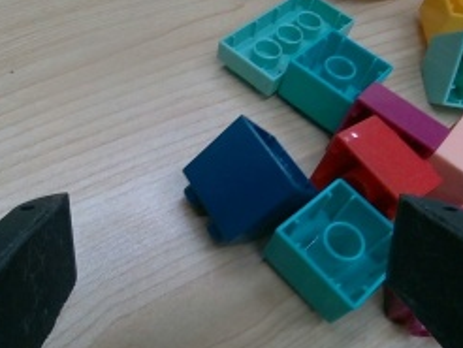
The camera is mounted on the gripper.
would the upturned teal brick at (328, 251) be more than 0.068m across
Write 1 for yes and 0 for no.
0
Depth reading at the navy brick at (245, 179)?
roughly 0.131m
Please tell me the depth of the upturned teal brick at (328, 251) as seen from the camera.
roughly 0.125m
